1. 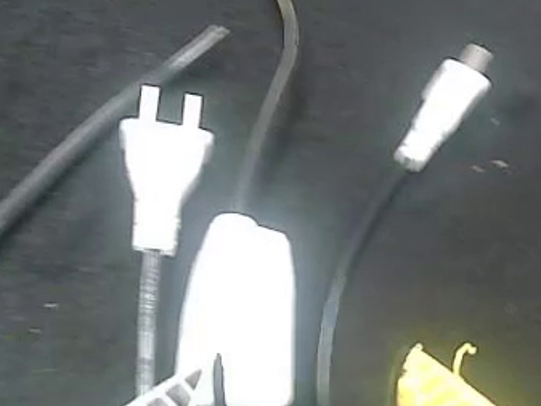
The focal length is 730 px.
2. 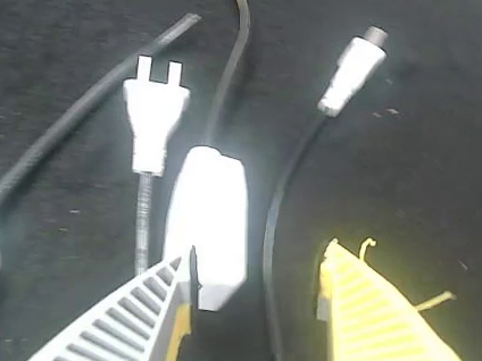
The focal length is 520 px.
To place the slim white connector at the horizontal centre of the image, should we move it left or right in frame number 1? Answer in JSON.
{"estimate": "left"}
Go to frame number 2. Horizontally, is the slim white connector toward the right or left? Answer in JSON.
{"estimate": "right"}
